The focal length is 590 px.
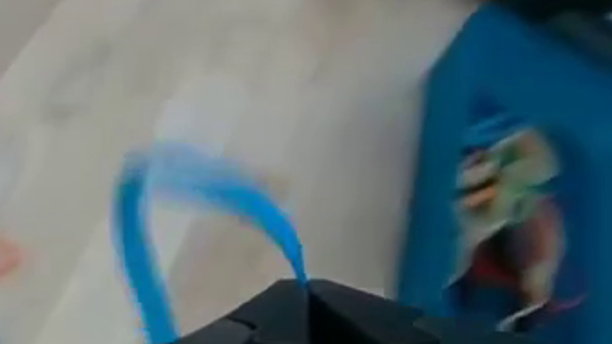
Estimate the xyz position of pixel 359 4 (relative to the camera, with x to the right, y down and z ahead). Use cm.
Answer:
(4.3, -13.8, 49.9)

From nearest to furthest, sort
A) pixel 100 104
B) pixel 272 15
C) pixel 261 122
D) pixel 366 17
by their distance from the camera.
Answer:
pixel 100 104 < pixel 261 122 < pixel 272 15 < pixel 366 17

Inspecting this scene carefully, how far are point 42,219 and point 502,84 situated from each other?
372 millimetres

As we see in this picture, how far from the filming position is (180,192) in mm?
351

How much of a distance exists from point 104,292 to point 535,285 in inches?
11.00

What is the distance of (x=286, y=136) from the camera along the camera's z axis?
1.330 ft

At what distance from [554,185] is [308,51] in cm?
23.0

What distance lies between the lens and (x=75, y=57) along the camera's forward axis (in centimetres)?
36.1

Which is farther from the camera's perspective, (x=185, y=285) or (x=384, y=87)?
(x=384, y=87)

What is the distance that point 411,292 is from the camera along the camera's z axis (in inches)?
14.39

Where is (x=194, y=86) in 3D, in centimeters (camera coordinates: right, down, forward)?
(-7.5, -5.7, 39.1)

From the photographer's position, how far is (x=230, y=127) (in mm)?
388

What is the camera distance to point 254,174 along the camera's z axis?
14.99 inches

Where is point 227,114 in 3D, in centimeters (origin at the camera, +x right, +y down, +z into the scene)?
(-5.3, -3.8, 39.2)

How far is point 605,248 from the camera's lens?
474 millimetres

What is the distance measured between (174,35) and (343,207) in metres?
0.165

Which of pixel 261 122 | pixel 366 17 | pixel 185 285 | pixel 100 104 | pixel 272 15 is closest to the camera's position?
pixel 185 285

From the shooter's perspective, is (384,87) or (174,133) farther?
(384,87)

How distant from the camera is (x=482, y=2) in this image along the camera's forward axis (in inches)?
22.60

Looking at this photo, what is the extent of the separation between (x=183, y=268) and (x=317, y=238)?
93mm

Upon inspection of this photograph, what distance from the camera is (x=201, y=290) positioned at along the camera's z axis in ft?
1.083

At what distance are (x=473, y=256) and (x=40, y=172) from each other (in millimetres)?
280

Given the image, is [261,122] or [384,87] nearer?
[261,122]
